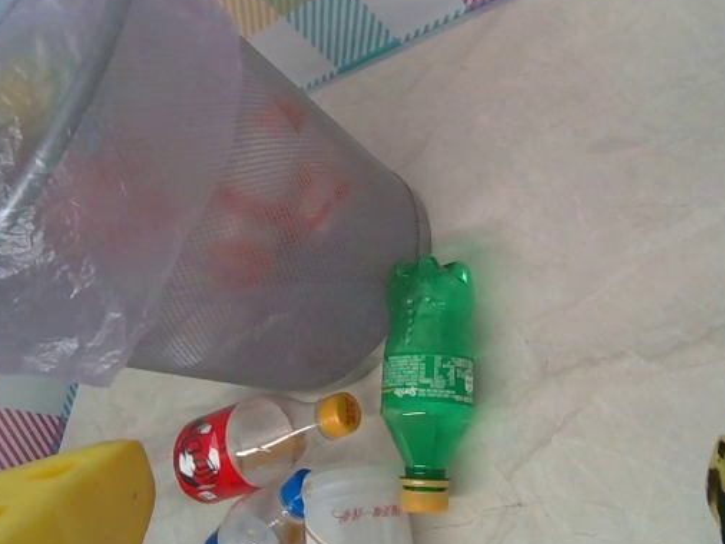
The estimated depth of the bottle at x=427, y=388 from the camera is 34.5 cm.
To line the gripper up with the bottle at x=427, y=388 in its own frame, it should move 0.3 cm right and 15.3 cm down.
